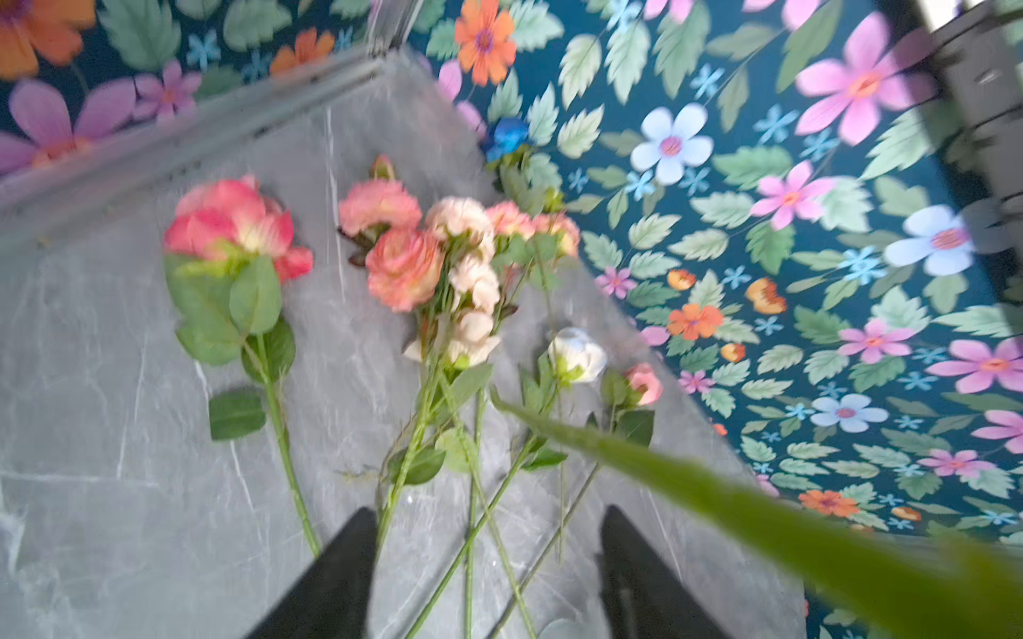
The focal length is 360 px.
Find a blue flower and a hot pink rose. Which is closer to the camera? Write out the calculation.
Blue flower: at (776, 123), depth ≈ 38.0 cm
Hot pink rose: at (406, 256), depth ≈ 30.8 cm
Comparison: 30.8 < 38.0
Answer: hot pink rose
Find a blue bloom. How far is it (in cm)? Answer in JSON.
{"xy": [705, 81], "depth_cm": 38.4}
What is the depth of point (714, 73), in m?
0.377
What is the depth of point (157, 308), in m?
0.252
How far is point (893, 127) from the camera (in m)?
0.343
